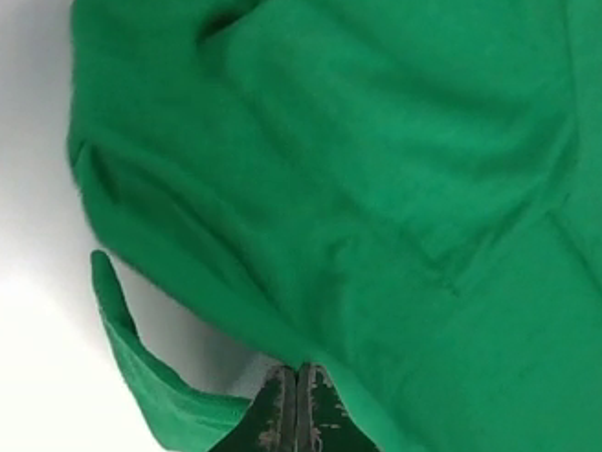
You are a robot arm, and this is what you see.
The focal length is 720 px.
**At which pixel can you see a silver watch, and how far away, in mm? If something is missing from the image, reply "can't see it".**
can't see it

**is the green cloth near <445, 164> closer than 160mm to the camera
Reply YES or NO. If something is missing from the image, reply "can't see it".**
NO

